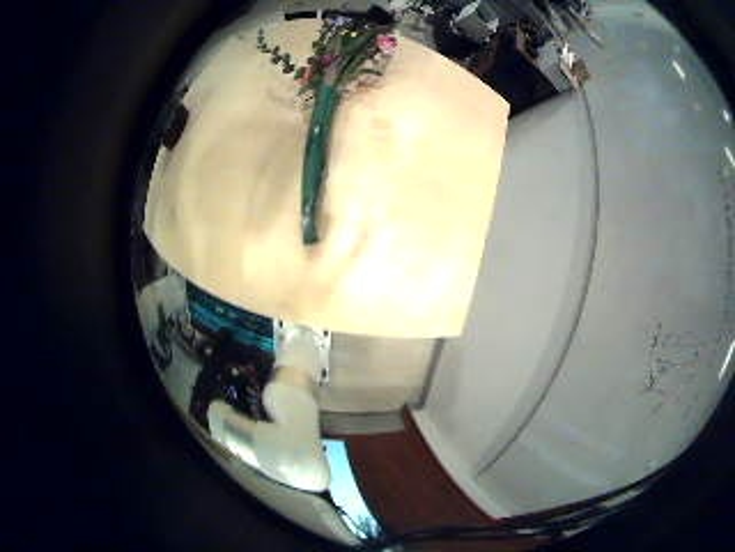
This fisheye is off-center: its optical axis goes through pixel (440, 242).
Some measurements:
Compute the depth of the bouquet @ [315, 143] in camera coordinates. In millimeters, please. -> 211 mm
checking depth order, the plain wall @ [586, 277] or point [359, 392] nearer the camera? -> the plain wall @ [586, 277]
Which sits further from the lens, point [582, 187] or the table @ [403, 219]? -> point [582, 187]
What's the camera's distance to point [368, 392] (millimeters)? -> 985 mm
